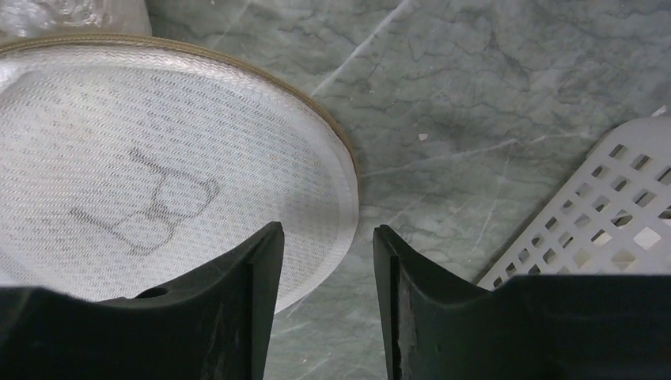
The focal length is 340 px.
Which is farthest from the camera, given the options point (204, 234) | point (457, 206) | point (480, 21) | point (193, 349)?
point (457, 206)

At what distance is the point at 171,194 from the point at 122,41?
62mm

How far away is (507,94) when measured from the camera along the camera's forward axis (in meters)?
0.15

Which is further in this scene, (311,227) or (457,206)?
(457,206)

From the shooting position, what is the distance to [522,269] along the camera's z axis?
0.562ft

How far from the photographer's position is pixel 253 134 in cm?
13.0

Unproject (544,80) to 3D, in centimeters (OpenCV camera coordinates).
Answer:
(9.0, -4.8, 15.0)

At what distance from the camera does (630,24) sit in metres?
0.14

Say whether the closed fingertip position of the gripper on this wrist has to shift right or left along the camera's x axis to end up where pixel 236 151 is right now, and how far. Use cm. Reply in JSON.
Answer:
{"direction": "left", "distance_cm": 3.5}

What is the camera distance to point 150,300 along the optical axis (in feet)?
0.21

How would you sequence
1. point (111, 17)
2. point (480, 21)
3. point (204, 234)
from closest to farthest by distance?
point (111, 17)
point (480, 21)
point (204, 234)

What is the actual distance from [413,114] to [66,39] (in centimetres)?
12.3

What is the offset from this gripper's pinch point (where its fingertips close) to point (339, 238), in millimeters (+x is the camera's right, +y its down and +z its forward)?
(5, 5, 14)

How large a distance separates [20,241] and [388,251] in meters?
0.15

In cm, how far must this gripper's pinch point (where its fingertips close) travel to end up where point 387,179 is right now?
4.0

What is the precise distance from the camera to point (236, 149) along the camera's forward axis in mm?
133

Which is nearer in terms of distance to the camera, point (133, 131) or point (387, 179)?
point (133, 131)

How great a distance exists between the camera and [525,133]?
162 mm

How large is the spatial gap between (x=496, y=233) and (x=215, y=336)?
16.7 centimetres

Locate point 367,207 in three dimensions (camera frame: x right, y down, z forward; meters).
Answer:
(0.013, 0.010, 0.173)

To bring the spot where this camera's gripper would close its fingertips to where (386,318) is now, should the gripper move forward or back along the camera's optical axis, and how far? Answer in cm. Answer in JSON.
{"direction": "back", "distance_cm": 3.5}

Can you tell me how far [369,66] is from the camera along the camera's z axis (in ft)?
0.46

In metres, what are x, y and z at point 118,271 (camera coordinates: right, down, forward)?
(-0.104, 0.039, 0.158)

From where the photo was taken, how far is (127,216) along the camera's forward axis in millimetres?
144

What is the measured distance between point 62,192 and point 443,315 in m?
0.15

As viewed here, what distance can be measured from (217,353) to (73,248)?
11.7 cm

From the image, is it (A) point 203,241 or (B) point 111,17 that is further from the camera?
(A) point 203,241
